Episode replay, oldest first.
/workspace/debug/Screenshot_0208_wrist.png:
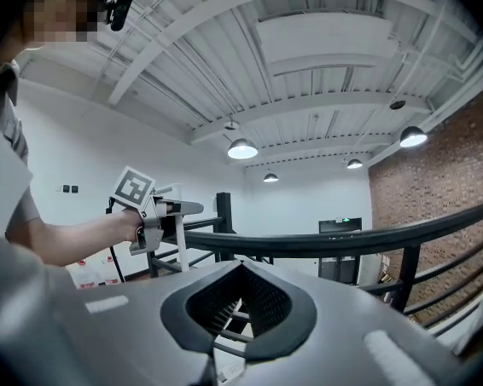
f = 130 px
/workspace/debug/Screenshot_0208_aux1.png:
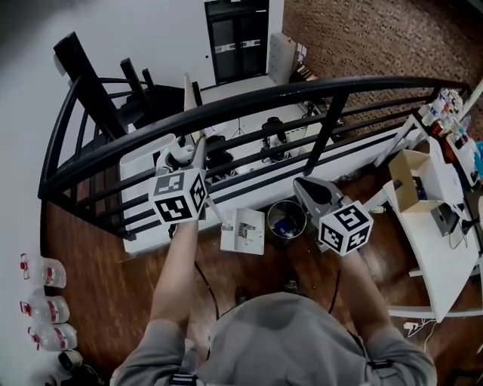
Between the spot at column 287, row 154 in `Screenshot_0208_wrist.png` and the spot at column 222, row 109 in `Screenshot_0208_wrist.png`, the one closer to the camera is the spot at column 222, row 109 in `Screenshot_0208_wrist.png`.
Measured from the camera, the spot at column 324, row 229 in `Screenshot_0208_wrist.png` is 5.0 metres away.
